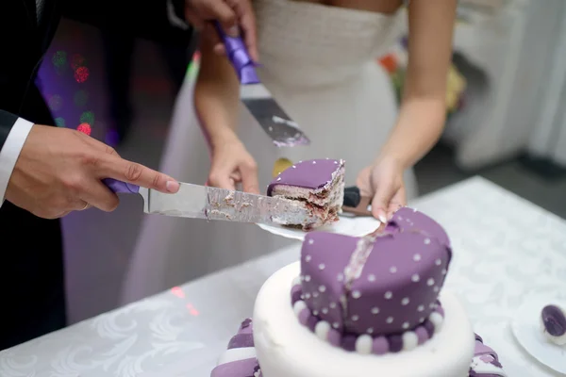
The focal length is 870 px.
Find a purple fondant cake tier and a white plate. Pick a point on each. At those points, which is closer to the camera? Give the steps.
Purple fondant cake tier: pixel (376, 276), depth: about 84.5 cm
White plate: pixel (334, 227), depth: about 109.6 cm
Comparison: 84.5 < 109.6
Answer: purple fondant cake tier
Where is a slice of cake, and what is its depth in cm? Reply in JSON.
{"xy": [311, 191], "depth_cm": 104.6}
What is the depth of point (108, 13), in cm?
143.9
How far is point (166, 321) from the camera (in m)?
1.119
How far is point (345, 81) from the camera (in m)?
1.509
